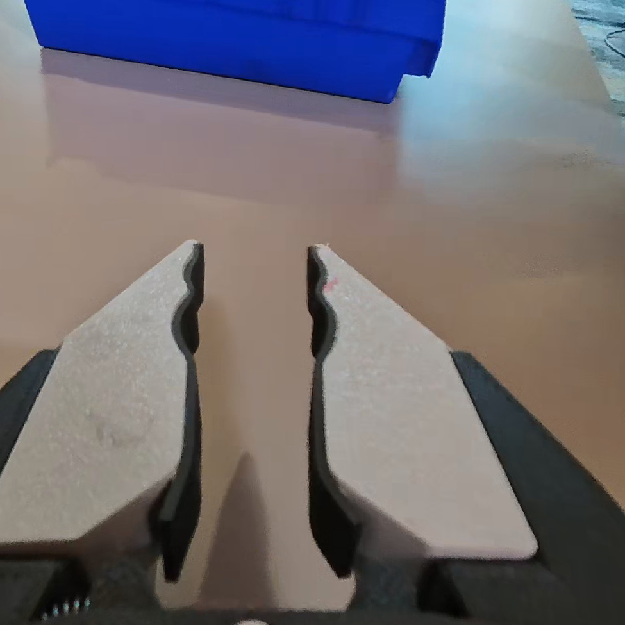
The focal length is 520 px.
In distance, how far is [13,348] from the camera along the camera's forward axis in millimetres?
205

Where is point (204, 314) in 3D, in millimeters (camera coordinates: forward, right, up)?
(235, -52, 0)

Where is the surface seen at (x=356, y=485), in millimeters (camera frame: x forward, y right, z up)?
(72, 5, -23)

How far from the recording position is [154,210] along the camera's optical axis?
271 millimetres

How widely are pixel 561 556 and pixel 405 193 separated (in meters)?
0.27

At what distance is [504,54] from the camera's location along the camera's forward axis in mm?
465

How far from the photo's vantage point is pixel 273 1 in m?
0.32

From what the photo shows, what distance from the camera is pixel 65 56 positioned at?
355 millimetres

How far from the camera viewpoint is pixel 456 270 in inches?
11.10

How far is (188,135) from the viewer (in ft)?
1.04

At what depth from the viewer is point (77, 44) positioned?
35.3 cm

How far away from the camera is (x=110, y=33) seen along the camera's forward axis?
0.34 meters

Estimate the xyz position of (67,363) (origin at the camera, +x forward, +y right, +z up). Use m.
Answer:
(0.087, -0.044, -0.009)
